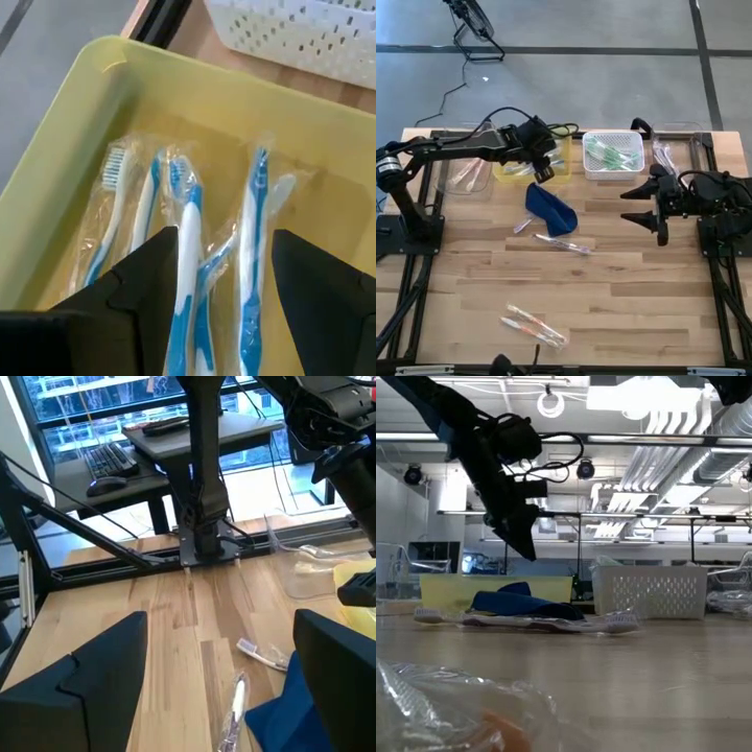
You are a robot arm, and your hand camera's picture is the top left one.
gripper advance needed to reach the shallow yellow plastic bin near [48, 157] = 3.8in.
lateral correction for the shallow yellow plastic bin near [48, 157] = 3.8in to the left.
